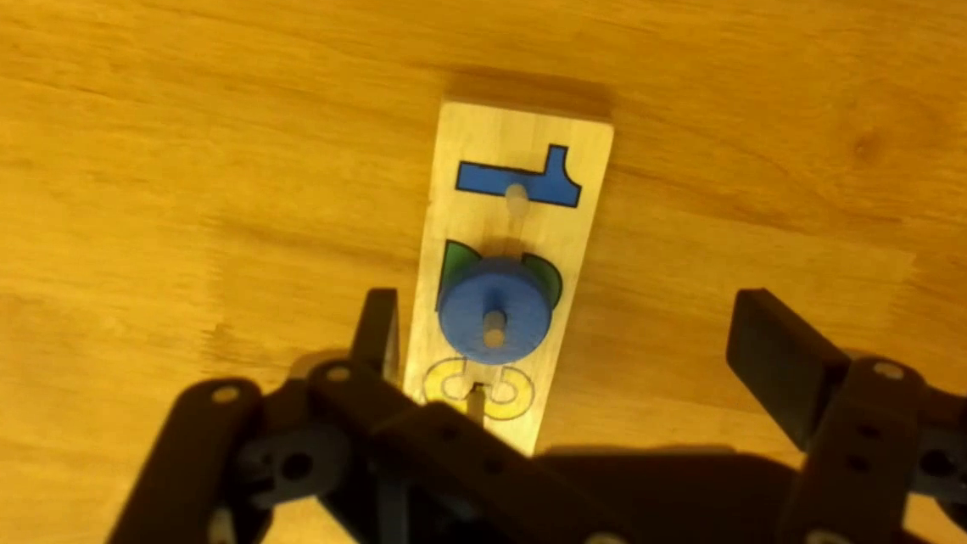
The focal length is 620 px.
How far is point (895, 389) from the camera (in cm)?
10.9
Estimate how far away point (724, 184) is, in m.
0.202
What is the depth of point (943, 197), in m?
0.200
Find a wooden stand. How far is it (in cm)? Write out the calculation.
Pixel: (558, 229)
Endpoints: (479, 397), (531, 96)
Size in pixels = √((531 − 479)² + (397 − 96)²) = 305 px
Real size ≈ 10.8 cm
Depth = focal length × real size ÷ size in pixels = 620 × 10.8 ÷ 305 = 22.0 cm
